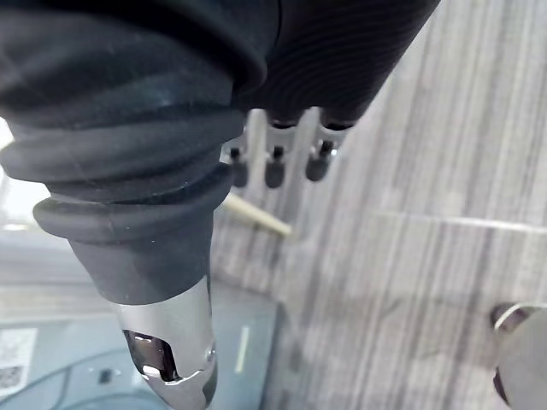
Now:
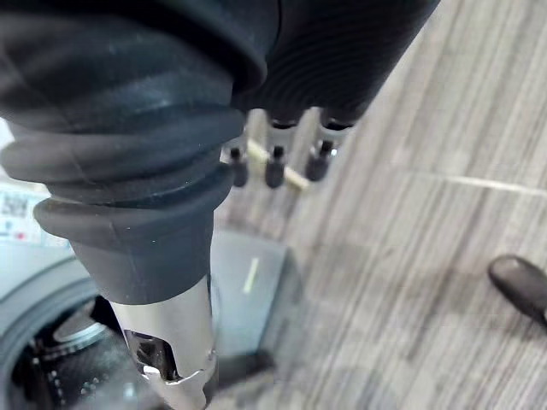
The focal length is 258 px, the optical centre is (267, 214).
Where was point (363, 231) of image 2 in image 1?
[363, 280]
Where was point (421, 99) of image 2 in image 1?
[403, 138]
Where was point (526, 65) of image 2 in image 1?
[506, 101]
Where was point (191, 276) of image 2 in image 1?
on the gripper
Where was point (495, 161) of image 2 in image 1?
[492, 199]
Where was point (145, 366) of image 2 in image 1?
on the gripper
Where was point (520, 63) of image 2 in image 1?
[500, 99]
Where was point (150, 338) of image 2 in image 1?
on the gripper
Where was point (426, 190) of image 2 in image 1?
[425, 232]
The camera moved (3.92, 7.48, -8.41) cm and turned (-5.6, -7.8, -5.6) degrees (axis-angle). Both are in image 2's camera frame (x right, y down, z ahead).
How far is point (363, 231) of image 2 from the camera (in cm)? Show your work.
Match in image 1: (363, 280)
Lens distortion: small
Corrected for the turn = (363, 280) rotated by (5.6, 7.8, 5.6) degrees = (396, 268)
Disparity in y = 268 - 231 = 37 px
Pixels from centre = 268 - 214 = 54 px
Depth = (focal length * move down - pixels from centre * move ahead) / disparity = (258 * 7.48 - 54 * (-8.41)) / 37 = (1929.84 - (-454.14)) / 37 = 2383.98 / 37 = 64.4 cm
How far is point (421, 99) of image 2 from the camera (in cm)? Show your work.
Match in image 1: (403, 138)
Lens distortion: small
Corrected for the turn = (403, 138) rotated by (5.6, 7.8, 5.6) degrees = (467, 119)
Disparity in x = 467 - 421 = 46 px
Pixels from centre = 467 - 267 = 200 px
Depth = (focal length * move right - pixels from centre * move ahead) / disparity = (258 * 3.92 - 200 * (-8.41)) / 46 = (1011.36 - (-1682)) / 46 = 2693.36 / 46 = 58.6 cm
